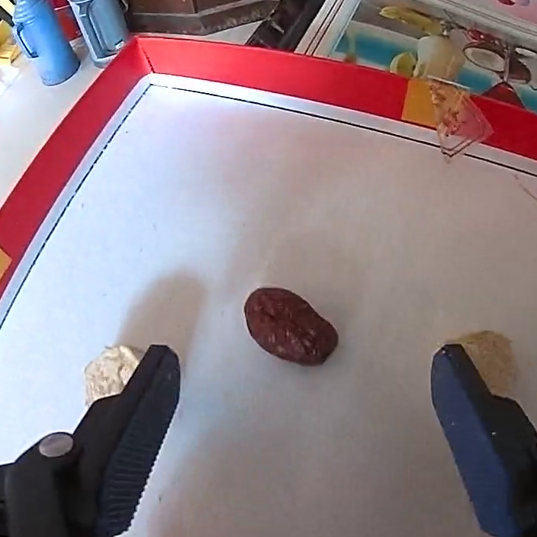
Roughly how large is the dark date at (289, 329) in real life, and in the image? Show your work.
Physical size ~ 2.9 cm
Endpoints: (251, 294), (323, 361)
Size in pixels = sqrt((323 - 251)**2 + (361 - 294)**2) = 98 px
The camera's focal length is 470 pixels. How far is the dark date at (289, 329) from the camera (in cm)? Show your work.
Distance = focal length * physical size / size in pixels = 470 * 2.9 / 98 = 13.9 cm
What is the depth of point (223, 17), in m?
1.378
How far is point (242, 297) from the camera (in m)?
0.150
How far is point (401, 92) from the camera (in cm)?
17.0
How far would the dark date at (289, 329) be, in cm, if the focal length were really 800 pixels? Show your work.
Distance = focal length * physical size / size in pixels = 800 * 2.9 / 98 = 23.7 cm
